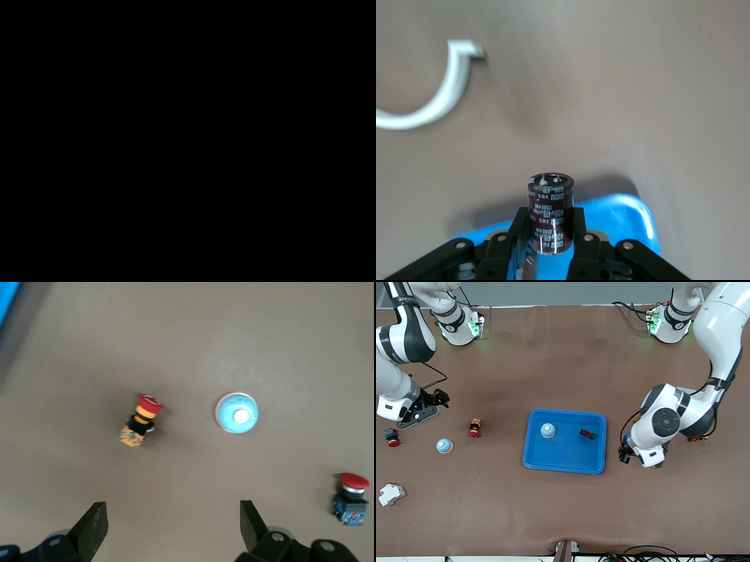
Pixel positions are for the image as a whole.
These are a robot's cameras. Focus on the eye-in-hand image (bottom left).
If the hand keeps moving straight where it points, how far until the fingertips are level with the red-and-yellow push button near column 141, row 420?
[a] 10.8 centimeters [b] 17.7 centimeters [c] 6.6 centimeters [d] 4.0 centimeters
[b] 17.7 centimeters
Do we move right or left to line up with the red-and-yellow push button near column 141, row 420?
[a] left [b] right
[a] left
